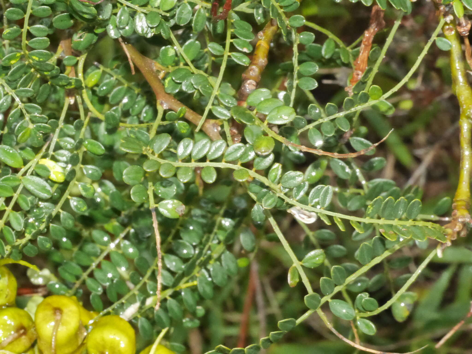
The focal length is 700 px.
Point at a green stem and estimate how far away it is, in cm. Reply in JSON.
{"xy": [290, 200], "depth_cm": 24.5}
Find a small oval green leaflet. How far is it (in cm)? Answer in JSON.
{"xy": [37, 187], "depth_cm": 25.6}
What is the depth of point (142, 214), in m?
0.29
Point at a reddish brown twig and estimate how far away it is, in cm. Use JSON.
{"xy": [336, 153], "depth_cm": 25.1}
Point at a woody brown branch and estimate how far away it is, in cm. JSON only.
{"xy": [254, 71], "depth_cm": 27.2}
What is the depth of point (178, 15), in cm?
25.8
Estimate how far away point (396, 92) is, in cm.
39.9
